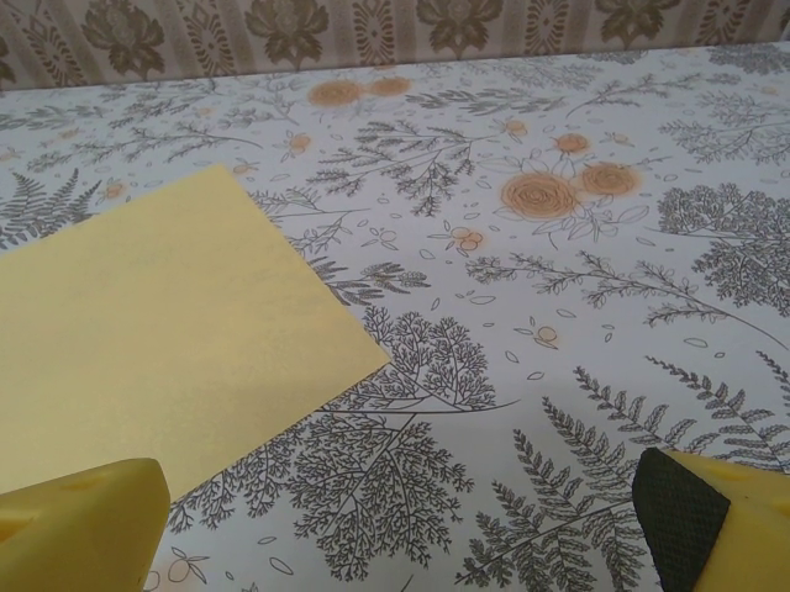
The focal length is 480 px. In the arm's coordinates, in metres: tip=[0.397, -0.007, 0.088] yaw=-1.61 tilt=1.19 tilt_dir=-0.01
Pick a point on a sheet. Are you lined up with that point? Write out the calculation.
Sheet: pixel (162, 333)
Where the gripper would land if it went straight down: (422, 574)
Error right in the image ≈ -0.114 m
Error up in the image ≈ 0.101 m
Image right, in the arm's axes = (cos(yaw), sin(yaw)) = (cos(-1.61), sin(-1.61)) = (-0.039, -0.999)
Image up, in the arm's axes = (-sin(yaw), cos(yaw)) = (0.999, -0.039)
Move = error right × image right + error up × image up = -0.114 × (-0.039, -0.999) + 0.101 × (0.999, -0.039) = (0.105, 0.110) m
New position = tip + move = (0.397, -0.007) + (0.105, 0.110) = (0.502, 0.103) m
Distance to move = √(0.105² + 0.110²) = 0.152 m
Lined up (within 0.02 m)? 0.152 ≥ 0.02, so no
